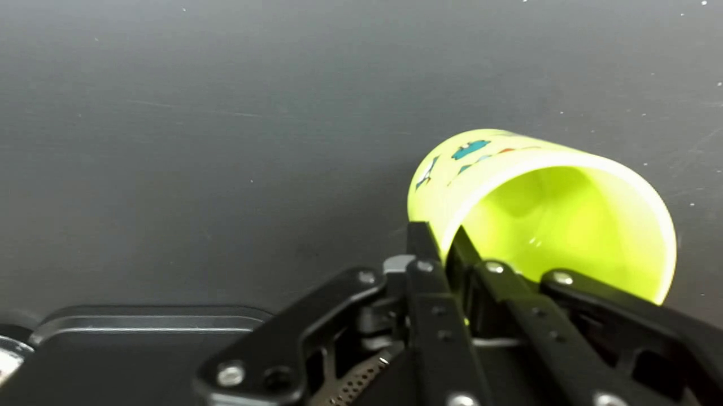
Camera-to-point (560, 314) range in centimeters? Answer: That's 9.7 cm.
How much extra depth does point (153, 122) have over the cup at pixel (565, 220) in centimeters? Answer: 11.3 cm farther.
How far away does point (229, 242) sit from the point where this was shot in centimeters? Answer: Depth: 36.3 cm.
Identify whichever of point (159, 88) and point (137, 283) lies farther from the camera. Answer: The farther one is point (137, 283).
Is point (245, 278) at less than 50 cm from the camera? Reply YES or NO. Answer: YES
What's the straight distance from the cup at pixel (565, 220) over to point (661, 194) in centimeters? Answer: Roughly 19.0 cm.
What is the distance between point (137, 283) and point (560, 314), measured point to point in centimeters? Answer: Approximately 38.5 cm.
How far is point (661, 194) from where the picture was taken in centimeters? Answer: Maybe 33.9 cm.
